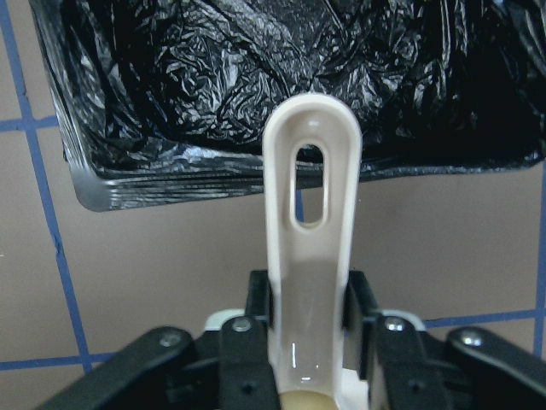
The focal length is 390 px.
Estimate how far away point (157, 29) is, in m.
0.324
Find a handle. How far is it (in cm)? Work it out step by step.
Position in the image: (308, 254)
Opposite edges: (267, 241), (350, 248)
Apparent size = sqrt((350 - 267)^2 + (248 - 241)^2) = 83 px
Actual size ≈ 3.0 cm
Distance from the camera = focal length * actual size / apparent size = 390 * 3.0 / 83 = 14.1 cm
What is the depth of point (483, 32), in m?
0.313
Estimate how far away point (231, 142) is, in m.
0.344
